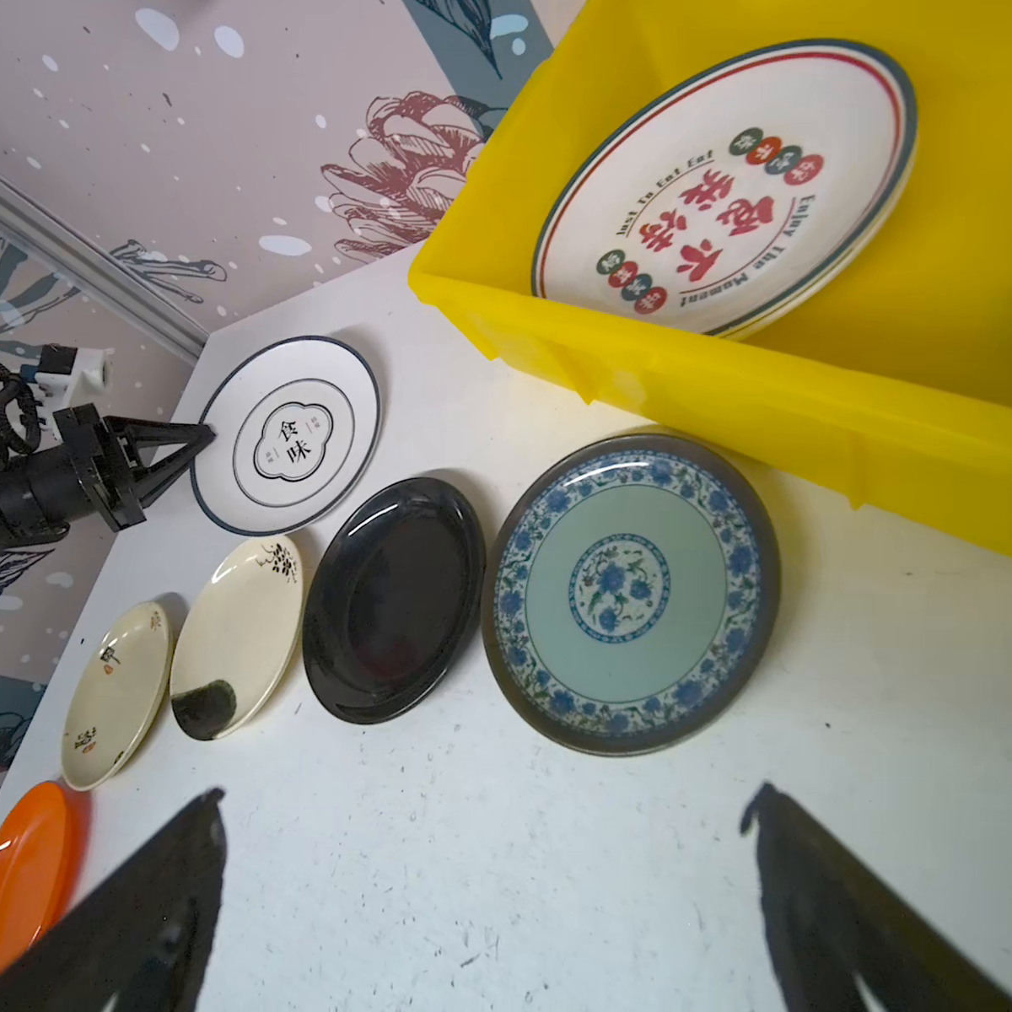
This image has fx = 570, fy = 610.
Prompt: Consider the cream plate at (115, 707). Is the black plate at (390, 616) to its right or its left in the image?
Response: right

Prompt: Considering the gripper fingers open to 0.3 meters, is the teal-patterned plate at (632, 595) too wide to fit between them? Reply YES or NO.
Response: NO

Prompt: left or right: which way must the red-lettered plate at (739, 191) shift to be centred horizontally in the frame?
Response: left

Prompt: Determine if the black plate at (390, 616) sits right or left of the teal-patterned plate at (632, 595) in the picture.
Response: left

